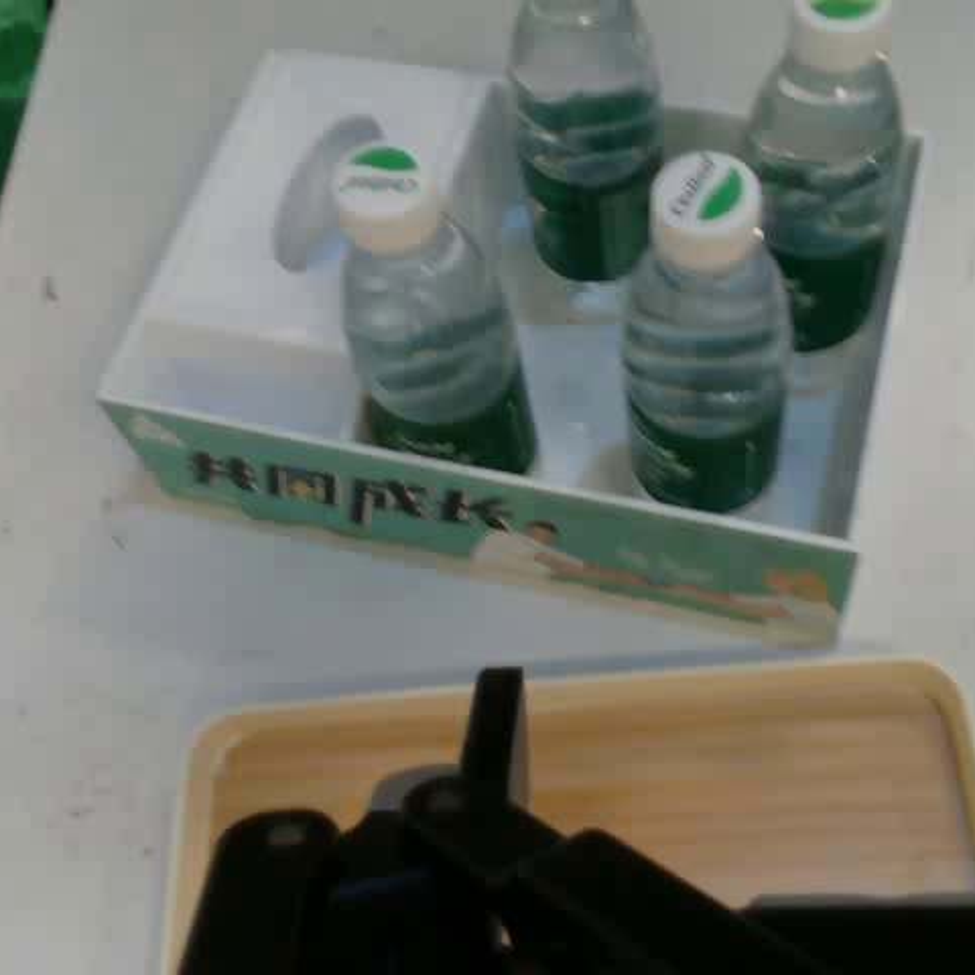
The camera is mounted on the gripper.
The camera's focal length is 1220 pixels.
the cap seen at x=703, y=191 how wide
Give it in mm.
Approximately 31 millimetres
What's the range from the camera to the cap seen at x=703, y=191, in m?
Approximately 0.358 metres
